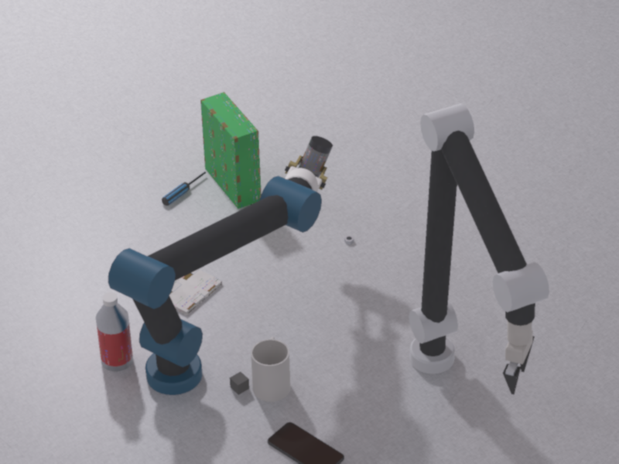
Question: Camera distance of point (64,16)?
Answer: 16 ft from the camera.

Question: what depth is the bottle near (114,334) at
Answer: That's 13 ft.

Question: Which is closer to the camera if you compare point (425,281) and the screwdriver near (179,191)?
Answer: Point (425,281), it seems.

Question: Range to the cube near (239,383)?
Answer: Somewhere near 13 ft.

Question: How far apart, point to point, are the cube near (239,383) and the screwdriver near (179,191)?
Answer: I'd say 2 ft.

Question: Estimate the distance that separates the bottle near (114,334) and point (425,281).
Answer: ~2 ft

